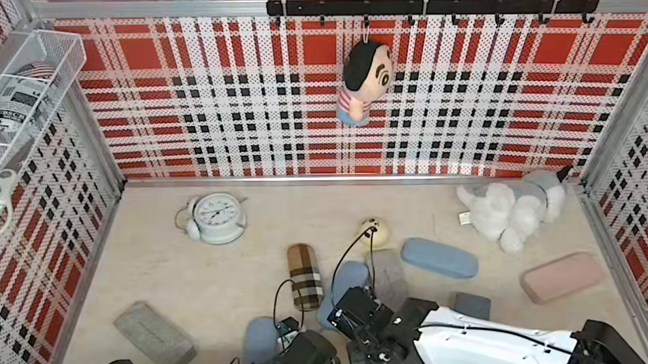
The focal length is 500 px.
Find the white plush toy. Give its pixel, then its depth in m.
(507, 217), 1.067 m
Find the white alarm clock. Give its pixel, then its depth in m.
(218, 219), 1.107 m
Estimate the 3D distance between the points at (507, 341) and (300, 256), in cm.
56.8
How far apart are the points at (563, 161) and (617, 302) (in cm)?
38.5
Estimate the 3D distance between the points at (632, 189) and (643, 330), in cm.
31.8
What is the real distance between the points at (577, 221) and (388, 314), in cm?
69.7
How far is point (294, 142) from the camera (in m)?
1.220
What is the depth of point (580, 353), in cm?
50.2
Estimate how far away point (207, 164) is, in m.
1.263
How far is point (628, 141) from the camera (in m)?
1.133
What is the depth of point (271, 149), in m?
1.236
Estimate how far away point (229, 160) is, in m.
1.257
